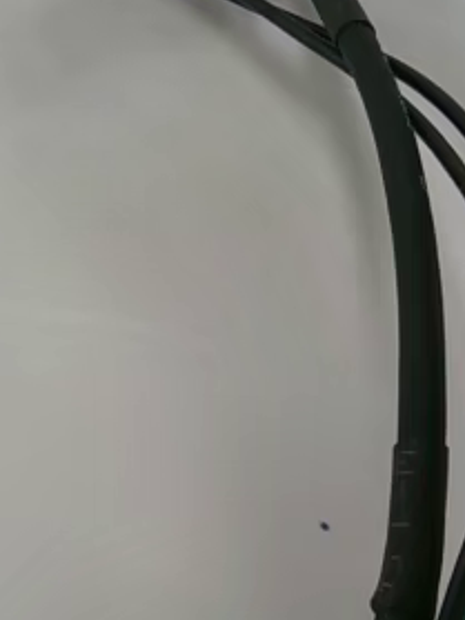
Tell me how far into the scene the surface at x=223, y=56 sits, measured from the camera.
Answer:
16.2 centimeters
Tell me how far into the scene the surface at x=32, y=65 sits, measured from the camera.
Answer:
17.6 centimeters
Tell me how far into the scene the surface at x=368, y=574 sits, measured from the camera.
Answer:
16.7 centimeters
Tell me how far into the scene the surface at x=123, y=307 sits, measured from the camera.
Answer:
17.7 centimeters
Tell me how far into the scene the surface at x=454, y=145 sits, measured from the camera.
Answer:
14.9 centimeters
